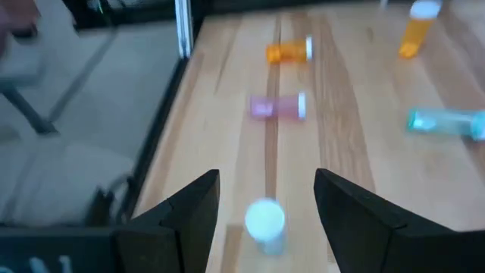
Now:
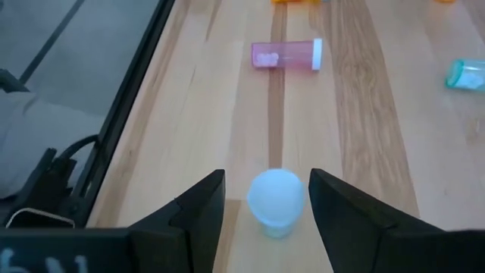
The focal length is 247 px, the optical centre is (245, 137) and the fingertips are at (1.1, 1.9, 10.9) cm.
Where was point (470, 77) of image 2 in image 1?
[425, 121]
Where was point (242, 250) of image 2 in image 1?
[244, 267]
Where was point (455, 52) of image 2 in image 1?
[414, 100]
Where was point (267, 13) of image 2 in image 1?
[263, 71]
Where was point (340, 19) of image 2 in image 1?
[322, 74]
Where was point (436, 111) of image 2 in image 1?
[399, 150]
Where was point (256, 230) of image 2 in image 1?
[255, 250]
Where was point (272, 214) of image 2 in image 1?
[266, 234]
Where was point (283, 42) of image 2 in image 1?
[276, 95]
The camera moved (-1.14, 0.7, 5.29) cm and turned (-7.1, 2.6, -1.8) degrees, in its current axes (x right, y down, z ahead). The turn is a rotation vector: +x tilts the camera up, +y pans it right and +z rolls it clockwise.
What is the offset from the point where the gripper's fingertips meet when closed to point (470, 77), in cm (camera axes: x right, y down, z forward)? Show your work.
In image 1: (425, 121)
Lens distortion: small
Corrected for the turn = (425, 121) rotated by (7.1, -2.6, 1.8) degrees = (412, 96)
Shift in x = 412 - 470 = -58 px
Pixels from centre = 412 - 245 = 167 px
Depth = (focal length · move right - pixels from centre · move ahead) / shift = (247 · (-1.14) - 167 · 5.29) / (-58) = (-281.58 - 883.43) / (-58) = -1165.01 / (-58) = 20.1 cm
Right of the camera ≈ 18.5 cm
Down from the camera ≈ -4.9 cm
From the fingertips = (right, down, depth) - fingertips = (18.5, -4.9, 20.1) - (1.1, 1.9, 10.9) = (17.4, -6.8, 9.2) cm
Between the fingers? no
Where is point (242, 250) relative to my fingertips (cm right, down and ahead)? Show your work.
In image 1: (244, 267)
Lens distortion: small
Corrected for the turn = (244, 267) rotated by (7.1, -2.6, 1.8) degrees = (230, 230)
Shift in y = 230 - 250 = -20 px
Pixels from centre = 230 - 137 = 93 px
Depth = (focal length · move down - pixels from centre · move ahead) / shift = (247 · 0.7 - 93 · 5.29) / (-20) = (172.9 - 491.97) / (-20) = -319.07 / (-20) = 16.0 cm
Right of the camera = (x - centre x) · depth / focal length = (242 - 245) · 16.0 / 247 = -0.2 cm
Down from the camera = (y - centre y) · depth / focal length = (250 - 137) · 16.0 / 247 = 7.3 cm
From the fingertips = (right, down, depth) - fingertips = (-0.2, 7.3, 16.0) - (1.1, 1.9, 10.9) = (-1.3, 5.4, 5.1) cm
Between the fingers? no
